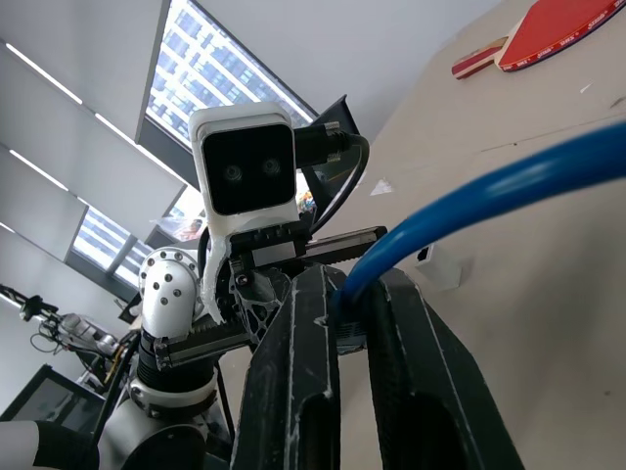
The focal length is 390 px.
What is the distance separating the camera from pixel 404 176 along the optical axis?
0.50 m

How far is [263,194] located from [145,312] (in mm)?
157

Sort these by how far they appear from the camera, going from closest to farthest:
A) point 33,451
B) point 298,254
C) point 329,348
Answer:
point 329,348 → point 298,254 → point 33,451

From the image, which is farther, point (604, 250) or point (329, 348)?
point (604, 250)

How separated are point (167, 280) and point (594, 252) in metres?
0.27

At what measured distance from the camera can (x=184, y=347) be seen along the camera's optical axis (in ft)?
0.67

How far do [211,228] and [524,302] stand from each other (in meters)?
0.18

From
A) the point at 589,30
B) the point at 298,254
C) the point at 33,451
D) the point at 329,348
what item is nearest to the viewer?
the point at 329,348

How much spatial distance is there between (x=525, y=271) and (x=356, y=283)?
210 millimetres

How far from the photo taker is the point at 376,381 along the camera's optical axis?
0.07 metres

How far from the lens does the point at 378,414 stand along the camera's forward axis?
0.07m

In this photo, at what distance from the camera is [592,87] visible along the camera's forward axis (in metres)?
0.31

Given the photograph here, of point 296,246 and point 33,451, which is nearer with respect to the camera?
point 296,246

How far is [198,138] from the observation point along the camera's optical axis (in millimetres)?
170

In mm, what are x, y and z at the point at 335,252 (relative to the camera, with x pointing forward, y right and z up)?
(183, 13, -8)

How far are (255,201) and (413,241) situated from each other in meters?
0.13

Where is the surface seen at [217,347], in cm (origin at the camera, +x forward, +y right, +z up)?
(20.2, -4.7, -5.9)

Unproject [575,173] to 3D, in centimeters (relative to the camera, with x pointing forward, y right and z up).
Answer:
(4.6, 3.2, 0.7)

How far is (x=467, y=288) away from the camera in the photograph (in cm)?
27.4

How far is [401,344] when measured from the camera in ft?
0.21

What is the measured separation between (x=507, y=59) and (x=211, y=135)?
44.0 cm

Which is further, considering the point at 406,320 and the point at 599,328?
the point at 599,328

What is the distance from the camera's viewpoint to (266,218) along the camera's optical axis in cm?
19.2
